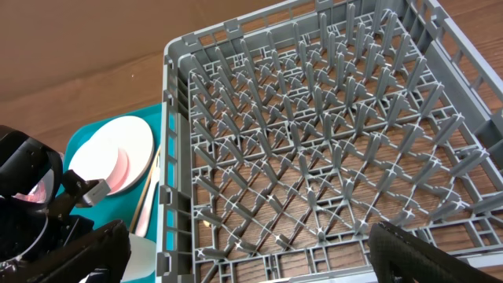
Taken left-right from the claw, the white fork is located one hundred ninety-five millimetres left.
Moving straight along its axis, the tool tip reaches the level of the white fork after two hundred ninety-eight millimetres.
